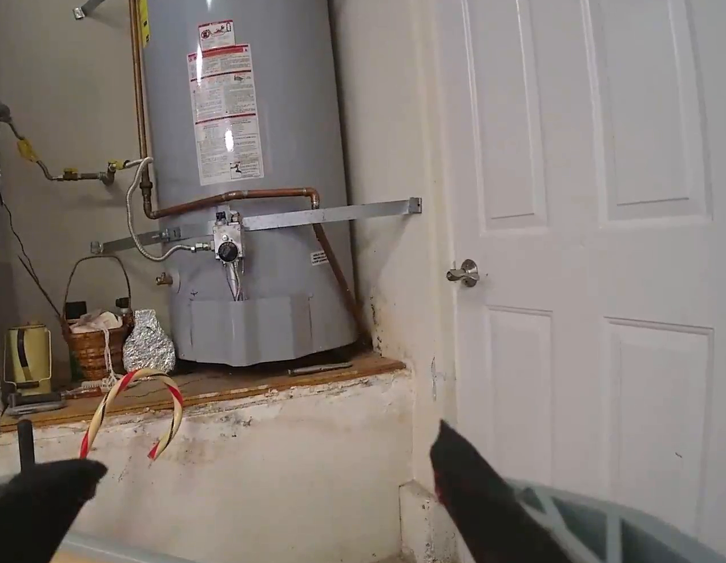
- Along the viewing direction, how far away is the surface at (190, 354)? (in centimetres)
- around 160.7 centimetres
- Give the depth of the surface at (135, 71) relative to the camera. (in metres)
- around 1.662 metres
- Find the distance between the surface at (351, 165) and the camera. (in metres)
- around 1.859 metres
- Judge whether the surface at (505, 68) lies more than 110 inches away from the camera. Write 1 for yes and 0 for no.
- 0
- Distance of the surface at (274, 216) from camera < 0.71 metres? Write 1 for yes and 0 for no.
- 0
